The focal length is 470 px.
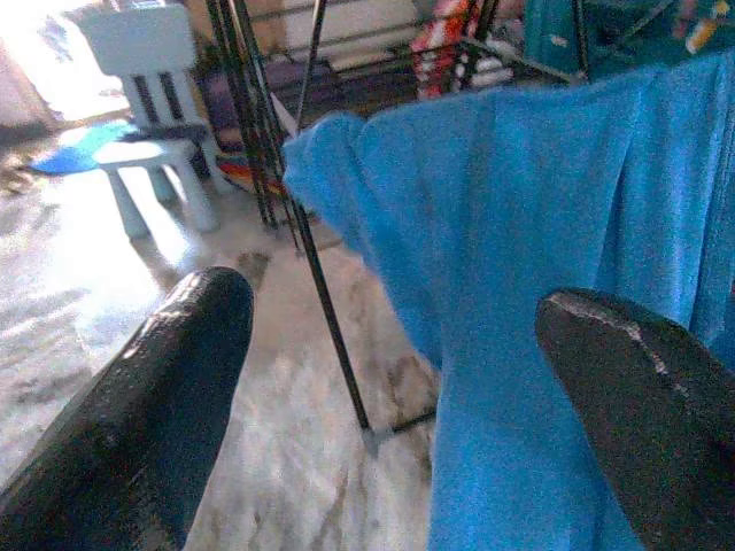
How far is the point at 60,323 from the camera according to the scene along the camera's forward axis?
1.257m

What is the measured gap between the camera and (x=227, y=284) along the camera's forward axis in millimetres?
89

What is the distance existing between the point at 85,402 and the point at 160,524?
0.020 metres

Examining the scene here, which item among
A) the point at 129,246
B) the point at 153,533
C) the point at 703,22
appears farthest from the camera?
the point at 129,246

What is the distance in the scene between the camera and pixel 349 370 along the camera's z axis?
2.620 feet

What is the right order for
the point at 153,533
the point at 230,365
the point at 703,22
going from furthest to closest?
the point at 703,22 > the point at 230,365 > the point at 153,533

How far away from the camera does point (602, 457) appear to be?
78 mm

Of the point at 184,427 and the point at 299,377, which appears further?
the point at 299,377

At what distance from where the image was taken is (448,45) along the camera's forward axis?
112.1 centimetres

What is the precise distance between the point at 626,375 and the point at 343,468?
2.866ft

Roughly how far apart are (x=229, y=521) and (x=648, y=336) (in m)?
0.909

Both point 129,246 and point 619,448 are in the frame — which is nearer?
point 619,448

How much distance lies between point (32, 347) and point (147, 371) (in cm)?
141.8

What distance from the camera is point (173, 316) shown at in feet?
0.245

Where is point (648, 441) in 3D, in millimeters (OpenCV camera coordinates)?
(40, 24, 67)

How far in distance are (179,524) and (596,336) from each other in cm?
7.5

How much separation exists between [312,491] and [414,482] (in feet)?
0.603

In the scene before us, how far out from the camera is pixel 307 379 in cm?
102.6

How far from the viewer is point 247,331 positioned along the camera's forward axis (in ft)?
0.319

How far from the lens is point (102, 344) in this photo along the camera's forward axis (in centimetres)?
117.4

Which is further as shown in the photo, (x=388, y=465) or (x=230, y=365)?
(x=388, y=465)

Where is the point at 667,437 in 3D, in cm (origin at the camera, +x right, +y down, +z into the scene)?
(4.0, 2.2, 6.3)

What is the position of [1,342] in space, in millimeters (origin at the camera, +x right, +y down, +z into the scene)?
(-971, 179, 1220)
